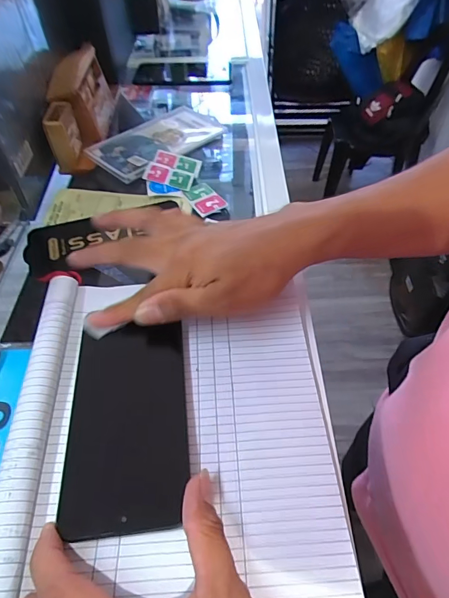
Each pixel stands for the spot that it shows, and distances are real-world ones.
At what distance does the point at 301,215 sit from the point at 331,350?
1.267 meters

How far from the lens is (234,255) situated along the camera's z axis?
0.287m

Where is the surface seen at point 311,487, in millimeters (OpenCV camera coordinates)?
(55, 118, 250)

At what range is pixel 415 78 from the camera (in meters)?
1.705

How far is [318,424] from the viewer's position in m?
0.276

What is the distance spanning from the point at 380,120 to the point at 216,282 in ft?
5.536

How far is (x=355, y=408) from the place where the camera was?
1.386 m

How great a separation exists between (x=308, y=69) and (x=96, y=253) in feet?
6.676

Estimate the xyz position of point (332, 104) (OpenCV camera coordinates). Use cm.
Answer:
(54.5, -98.5, 201.7)

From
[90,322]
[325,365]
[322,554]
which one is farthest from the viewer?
[325,365]

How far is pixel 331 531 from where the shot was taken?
9.26 inches

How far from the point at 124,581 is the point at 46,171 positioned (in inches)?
17.82

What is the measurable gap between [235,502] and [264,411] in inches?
2.47

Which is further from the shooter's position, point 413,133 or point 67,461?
point 413,133

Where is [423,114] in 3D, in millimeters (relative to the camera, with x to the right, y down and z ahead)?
(807, -751, 1616)

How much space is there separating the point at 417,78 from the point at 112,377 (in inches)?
76.66

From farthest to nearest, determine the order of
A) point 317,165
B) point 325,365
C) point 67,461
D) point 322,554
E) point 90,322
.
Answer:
point 317,165 > point 325,365 > point 90,322 > point 67,461 > point 322,554

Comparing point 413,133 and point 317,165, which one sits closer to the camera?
point 413,133

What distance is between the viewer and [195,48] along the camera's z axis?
118.9cm

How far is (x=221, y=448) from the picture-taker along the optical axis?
0.267 metres

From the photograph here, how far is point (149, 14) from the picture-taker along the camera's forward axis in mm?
690

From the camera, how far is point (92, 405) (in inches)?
11.76

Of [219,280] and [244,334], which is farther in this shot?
[244,334]
